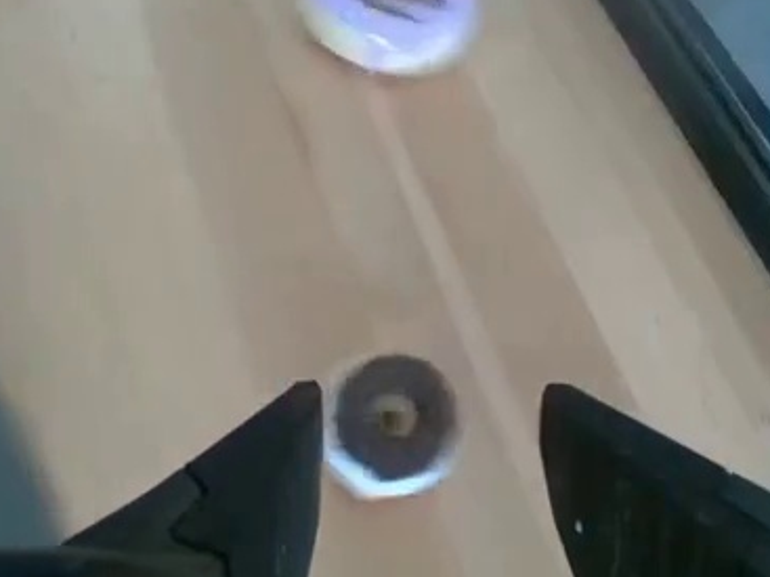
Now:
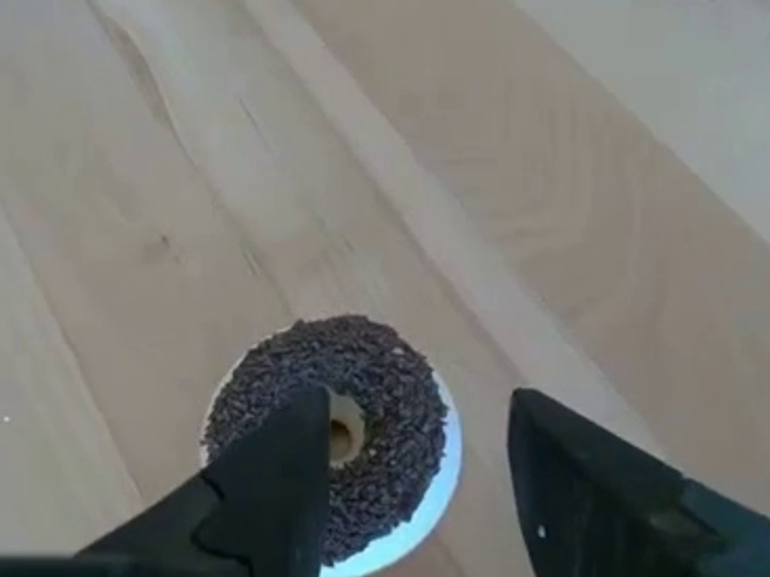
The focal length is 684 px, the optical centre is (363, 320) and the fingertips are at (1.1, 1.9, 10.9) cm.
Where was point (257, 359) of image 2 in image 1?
[366, 362]
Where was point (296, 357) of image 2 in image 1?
[387, 368]
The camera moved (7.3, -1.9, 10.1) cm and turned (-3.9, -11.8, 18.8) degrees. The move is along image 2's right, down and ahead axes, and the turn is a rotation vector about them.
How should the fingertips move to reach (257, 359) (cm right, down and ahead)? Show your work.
Match in image 1: (366, 362)
Lens distortion: small
Corrected for the turn = (366, 362) rotated by (3.9, 11.8, -18.8) degrees = (513, 290)
Parallax in x = 513 − 257 = 256 px
Pixels from centre = 513 − 363 = 150 px
Depth = (focal length × move right − pixels from centre × move ahead) ÷ parallax = (684 × 7.3 − 150 × 10.1) ÷ 256 = (4993.2 − 1515) ÷ 256 = 3478.2 ÷ 256 = 13.6 cm
Right of the camera = (x − centre x) × depth ÷ focal length = (257 − 363) × 13.6 ÷ 684 = -2.1 cm
Down from the camera = (y − centre y) × depth ÷ focal length = (359 − 320) × 13.6 ÷ 684 = 0.8 cm
Offset = (right, down, depth) − fingertips = (-2.1, 0.8, 13.6) − (1.1, 1.9, 10.9) = (-3.2, -1.1, 2.7) cm
Between the fingers? no
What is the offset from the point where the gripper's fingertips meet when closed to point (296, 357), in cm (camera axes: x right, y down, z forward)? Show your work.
Match in image 1: (387, 368)
Lens distortion: small
Corrected for the turn = (387, 368) rotated by (3.9, 11.8, -18.8) degrees = (536, 289)
Parallax in x = 536 − 296 = 240 px
Pixels from centre = 536 − 363 = 173 px
Depth = (focal length × move right − pixels from centre × move ahead) ÷ parallax = (684 × 7.3 − 173 × 10.1) ÷ 240 = (4993.2 − 1747.3) ÷ 240 = 3245.9 ÷ 240 = 13.5 cm
Right of the camera = (x − centre x) × depth ÷ focal length = (296 − 363) × 13.5 ÷ 684 = -1.3 cm
Down from the camera = (y − centre y) × depth ÷ focal length = (357 − 320) × 13.5 ÷ 684 = 0.7 cm
Offset = (right, down, depth) − fingertips = (-1.3, 0.7, 13.5) − (1.1, 1.9, 10.9) = (-2.4, -1.2, 2.6) cm
Between the fingers? no
